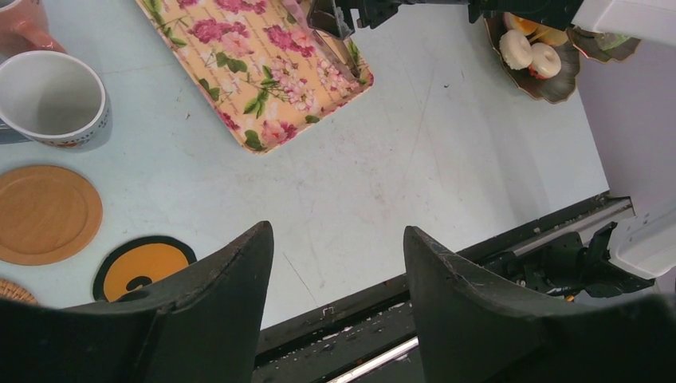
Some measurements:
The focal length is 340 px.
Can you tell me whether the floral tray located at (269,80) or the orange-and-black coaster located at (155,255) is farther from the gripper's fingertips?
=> floral tray
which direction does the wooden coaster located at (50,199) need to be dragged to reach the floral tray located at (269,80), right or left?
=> right
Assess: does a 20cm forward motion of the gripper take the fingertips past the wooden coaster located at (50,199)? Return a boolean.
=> true
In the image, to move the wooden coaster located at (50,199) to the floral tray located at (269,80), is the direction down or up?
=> up
